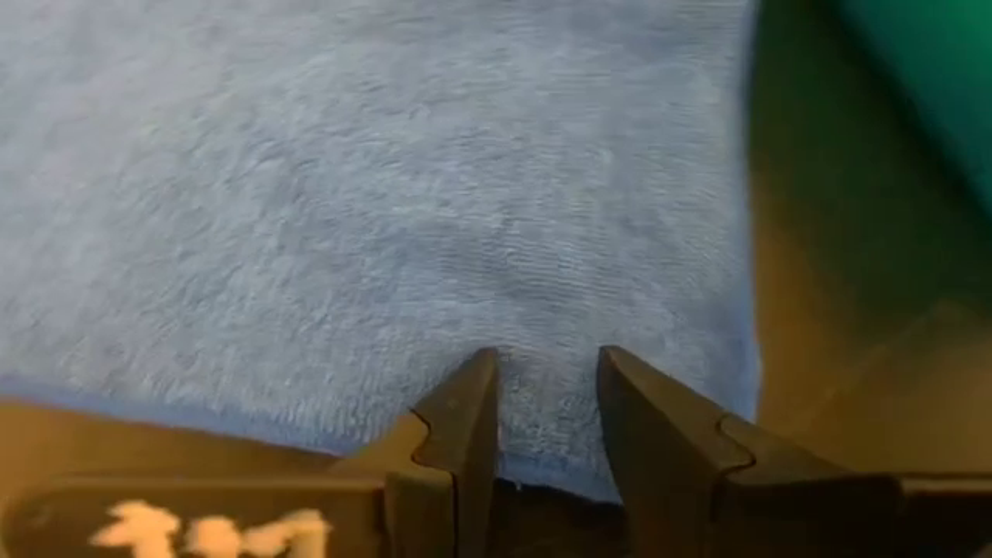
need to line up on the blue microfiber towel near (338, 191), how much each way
5.0 cm left, then 3.3 cm up

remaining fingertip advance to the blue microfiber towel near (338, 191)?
~2.9 cm

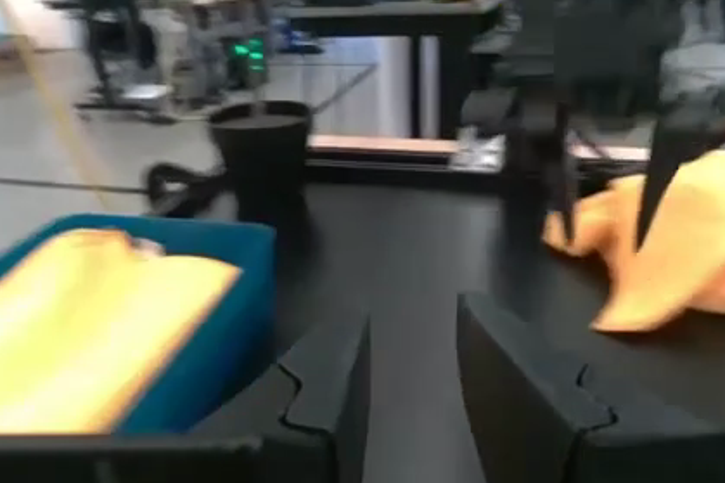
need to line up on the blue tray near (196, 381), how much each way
10.7 cm left, then 13.8 cm down

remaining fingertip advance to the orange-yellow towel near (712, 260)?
~25.9 cm

